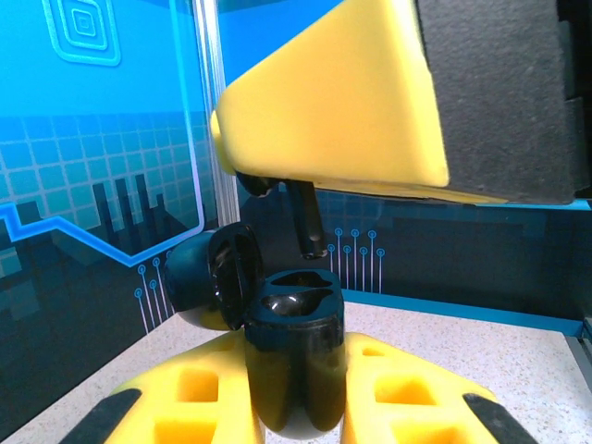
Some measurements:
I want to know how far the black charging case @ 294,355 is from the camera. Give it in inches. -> It's roughly 2.5 in from the lens.
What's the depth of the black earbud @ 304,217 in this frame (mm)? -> Looks like 77 mm.
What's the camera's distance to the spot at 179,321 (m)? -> Estimated at 0.719 m.
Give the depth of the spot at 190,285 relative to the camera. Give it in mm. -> 71 mm or so.
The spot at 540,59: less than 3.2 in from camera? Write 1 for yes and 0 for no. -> 1
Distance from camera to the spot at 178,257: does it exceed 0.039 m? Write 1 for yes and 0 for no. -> 1
